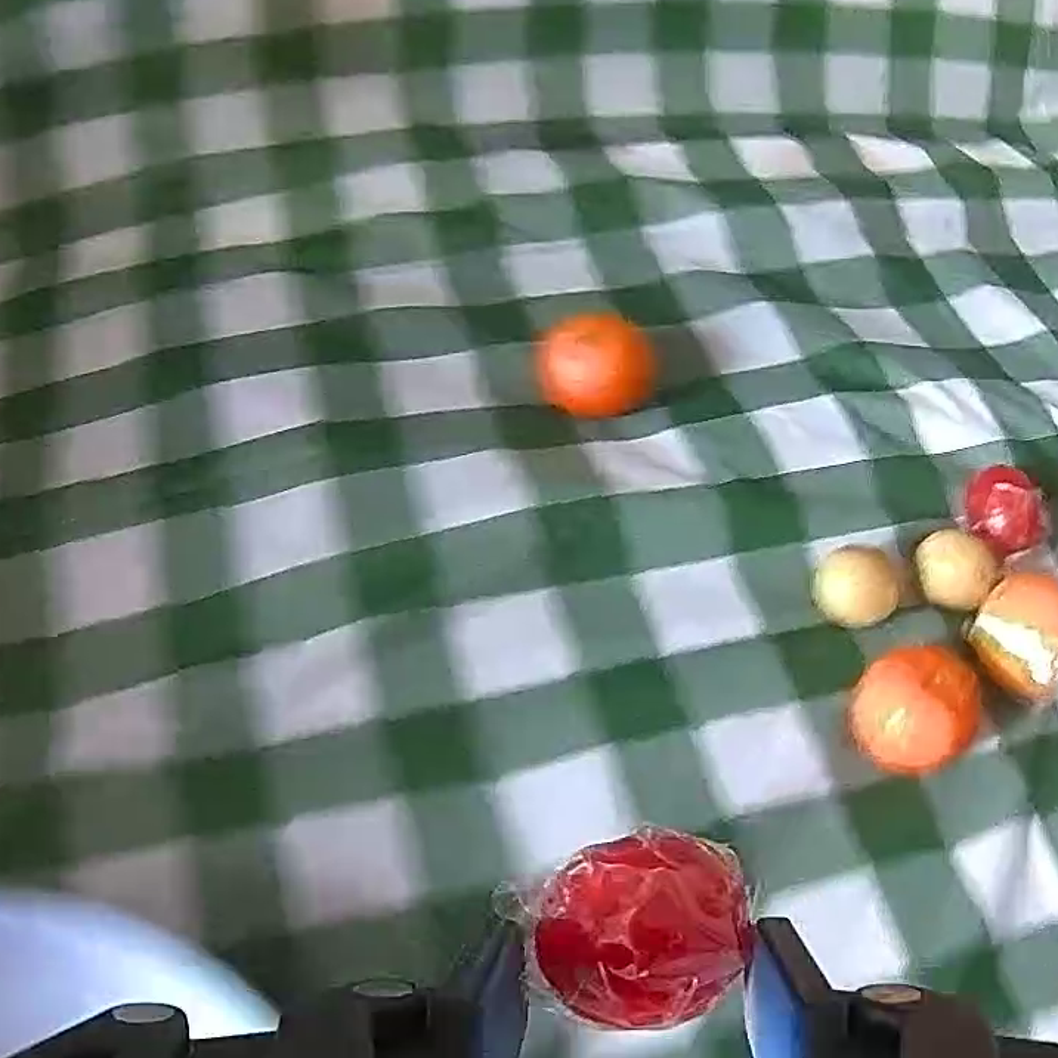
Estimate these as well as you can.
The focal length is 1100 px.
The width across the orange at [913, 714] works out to 38 millimetres.
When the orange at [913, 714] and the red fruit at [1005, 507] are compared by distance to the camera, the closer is the orange.
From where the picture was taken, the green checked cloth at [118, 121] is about 389 millimetres away.
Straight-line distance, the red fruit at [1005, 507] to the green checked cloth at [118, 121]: 390 millimetres.
